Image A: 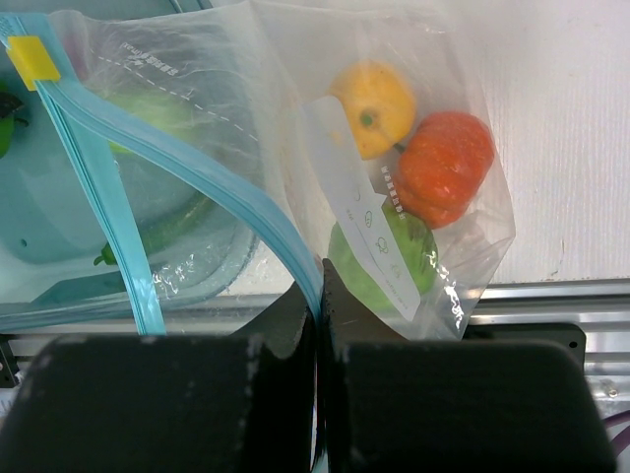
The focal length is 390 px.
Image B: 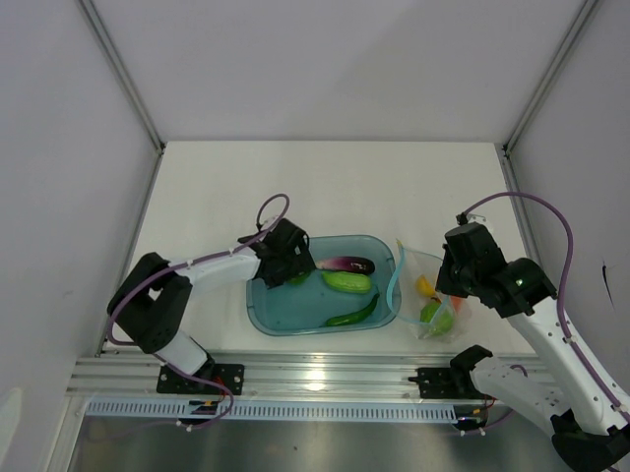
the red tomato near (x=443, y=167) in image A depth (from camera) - 27.8 cm
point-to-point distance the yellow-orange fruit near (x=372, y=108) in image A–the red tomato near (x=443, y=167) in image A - 6.9 cm
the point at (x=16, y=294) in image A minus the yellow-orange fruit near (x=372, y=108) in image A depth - 13.1 cm
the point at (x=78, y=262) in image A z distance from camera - 40.9 cm
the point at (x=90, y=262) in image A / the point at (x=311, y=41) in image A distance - 31.9 cm
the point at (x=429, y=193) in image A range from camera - 28.1 cm
